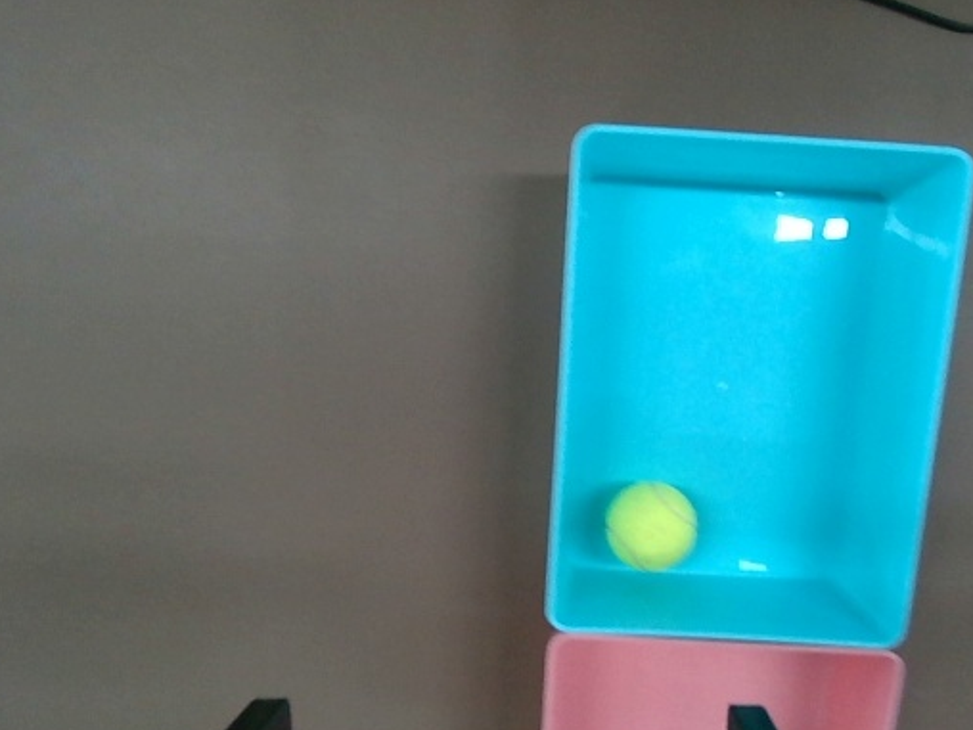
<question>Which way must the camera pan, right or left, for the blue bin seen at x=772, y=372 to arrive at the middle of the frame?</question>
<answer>Right.</answer>
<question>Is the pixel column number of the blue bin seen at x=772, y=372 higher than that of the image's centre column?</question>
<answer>Yes.</answer>
